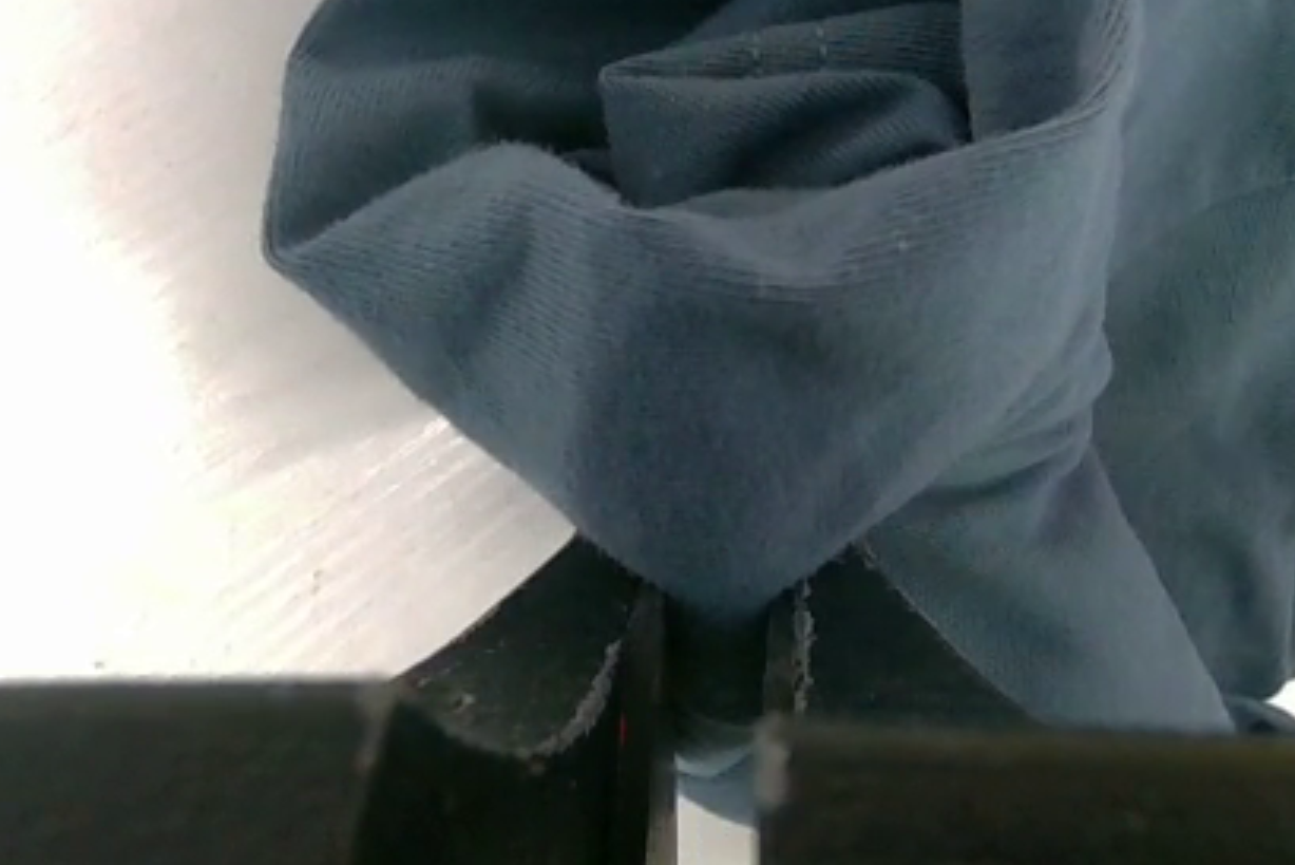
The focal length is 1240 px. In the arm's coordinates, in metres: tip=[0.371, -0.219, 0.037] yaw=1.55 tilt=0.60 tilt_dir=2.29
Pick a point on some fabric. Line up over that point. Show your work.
Fabric: pixel (900, 131)
Going straight down, the gripper lands at: (668, 370)
Gap right in the picture ~ 0.014 m
Gap up in the picture ~ 0.044 m
Picture right, in the arm's axes = (cos(yaw), sin(yaw)) = (cos(1.55), sin(1.55)) = (0.021, 1.000)
Picture up, in the arm's axes = (-sin(yaw), cos(yaw)) = (-1.000, 0.021)
Move = gap right * picture right + gap up * picture up = 0.014 * (0.021, 1.000) + 0.044 * (-1.000, 0.021) = (-0.044, 0.015) m
Goal = tip + move = (0.371, -0.219) + (-0.044, 0.015) = (0.327, -0.204) m
Length of the move = sqrt((-0.044)**2 + 0.015**2) = 0.046 m
Lined up before the move (within 0.02 m)? 0.046 >= 0.02, so no
